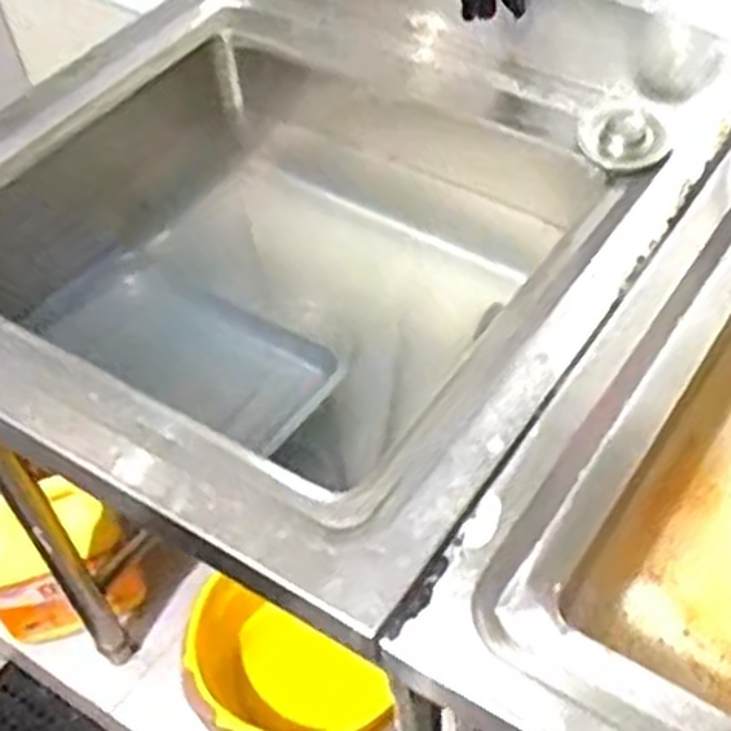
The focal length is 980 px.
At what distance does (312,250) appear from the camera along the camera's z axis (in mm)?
977

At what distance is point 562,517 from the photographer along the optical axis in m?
0.627

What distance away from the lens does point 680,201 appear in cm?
81.8

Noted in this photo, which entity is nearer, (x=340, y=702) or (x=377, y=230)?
(x=377, y=230)

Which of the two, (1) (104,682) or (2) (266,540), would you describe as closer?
(2) (266,540)

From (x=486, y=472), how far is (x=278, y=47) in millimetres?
617

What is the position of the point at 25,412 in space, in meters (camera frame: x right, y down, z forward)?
(-0.229, 0.033, 0.683)

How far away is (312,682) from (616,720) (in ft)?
3.059

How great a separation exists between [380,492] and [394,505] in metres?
0.015

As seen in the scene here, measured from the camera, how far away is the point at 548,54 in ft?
3.154

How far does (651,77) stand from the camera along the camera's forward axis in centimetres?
92.7

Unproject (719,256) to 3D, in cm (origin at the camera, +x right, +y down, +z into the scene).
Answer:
(28.3, -8.6, 77.1)

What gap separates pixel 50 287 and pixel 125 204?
0.123 m

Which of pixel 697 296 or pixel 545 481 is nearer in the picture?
pixel 545 481

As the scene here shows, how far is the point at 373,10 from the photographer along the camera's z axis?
1.076 m

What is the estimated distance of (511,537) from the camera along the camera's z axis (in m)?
0.613

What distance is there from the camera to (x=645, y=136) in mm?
869

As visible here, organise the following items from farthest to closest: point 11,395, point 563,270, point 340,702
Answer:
point 340,702, point 563,270, point 11,395

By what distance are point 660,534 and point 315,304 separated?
0.412 metres

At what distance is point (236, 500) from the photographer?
64.2 centimetres

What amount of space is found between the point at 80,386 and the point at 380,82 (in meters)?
0.571

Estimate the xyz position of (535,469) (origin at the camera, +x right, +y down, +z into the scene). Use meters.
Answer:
(0.114, 0.070, 0.643)

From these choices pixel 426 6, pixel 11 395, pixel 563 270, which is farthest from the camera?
pixel 426 6
